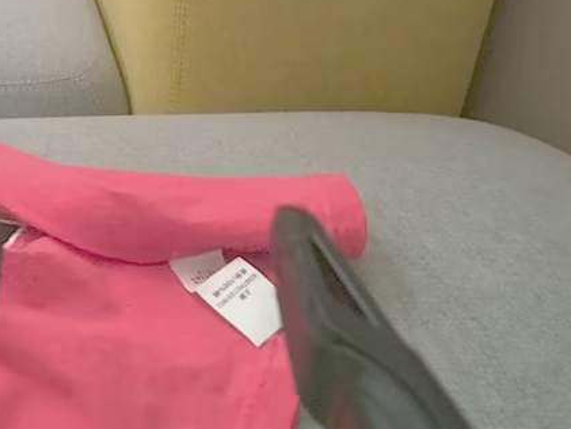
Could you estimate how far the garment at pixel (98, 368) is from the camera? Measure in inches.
about 8.9 inches
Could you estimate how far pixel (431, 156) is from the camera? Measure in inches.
about 17.8 inches
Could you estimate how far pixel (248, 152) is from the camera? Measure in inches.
about 16.3 inches
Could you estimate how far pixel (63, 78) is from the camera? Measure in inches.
about 23.8 inches
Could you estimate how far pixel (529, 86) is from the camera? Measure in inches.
about 24.9 inches
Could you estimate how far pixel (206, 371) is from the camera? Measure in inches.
about 9.5 inches
